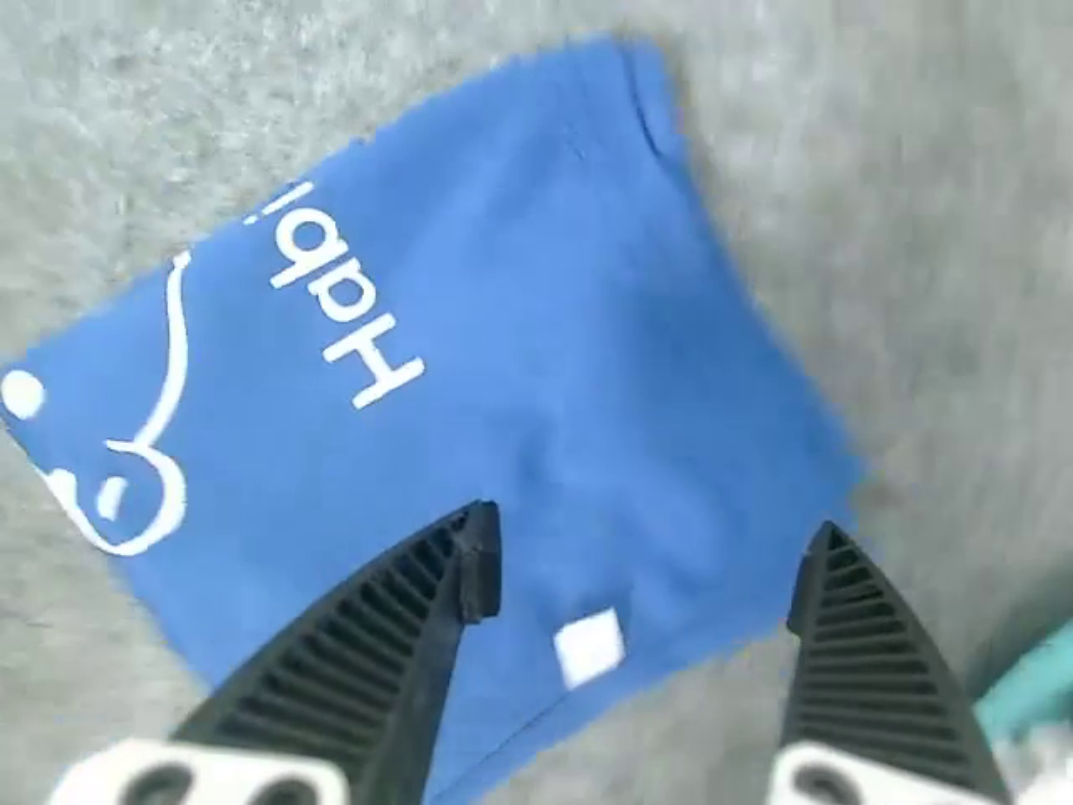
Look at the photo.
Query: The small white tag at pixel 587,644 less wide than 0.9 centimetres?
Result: No.
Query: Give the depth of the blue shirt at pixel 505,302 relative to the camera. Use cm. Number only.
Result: 20.2
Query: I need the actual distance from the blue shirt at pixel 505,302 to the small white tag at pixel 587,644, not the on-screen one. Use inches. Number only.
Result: 3.9
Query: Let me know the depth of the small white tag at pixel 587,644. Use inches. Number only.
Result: 8.5
